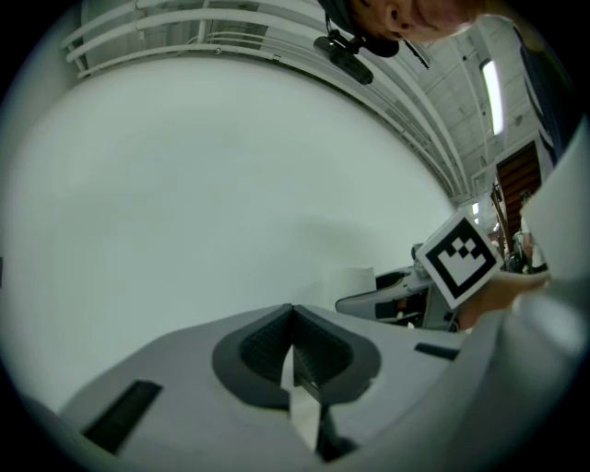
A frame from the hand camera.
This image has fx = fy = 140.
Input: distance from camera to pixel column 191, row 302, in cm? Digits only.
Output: 15
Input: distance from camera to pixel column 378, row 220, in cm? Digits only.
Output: 34
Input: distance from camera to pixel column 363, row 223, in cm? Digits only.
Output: 31
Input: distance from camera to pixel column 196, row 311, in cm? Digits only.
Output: 15
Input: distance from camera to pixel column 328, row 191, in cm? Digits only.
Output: 29
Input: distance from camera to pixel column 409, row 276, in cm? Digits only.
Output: 15
